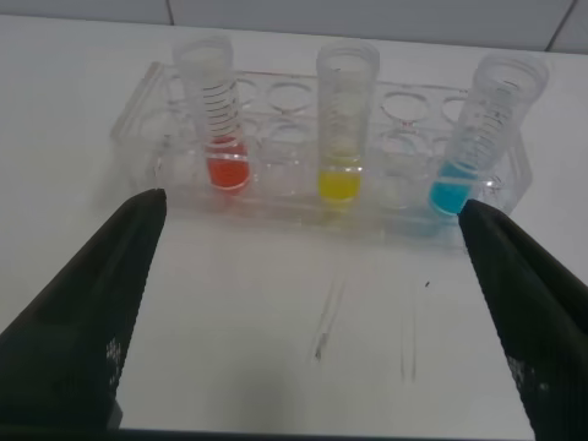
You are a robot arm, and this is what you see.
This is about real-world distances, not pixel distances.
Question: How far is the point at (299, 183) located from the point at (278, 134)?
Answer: 4.5cm.

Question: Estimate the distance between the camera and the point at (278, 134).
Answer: 25.2cm.

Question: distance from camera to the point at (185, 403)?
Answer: 21.4cm.

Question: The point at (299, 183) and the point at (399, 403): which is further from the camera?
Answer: The point at (299, 183).

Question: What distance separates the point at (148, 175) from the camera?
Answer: 30.3cm.

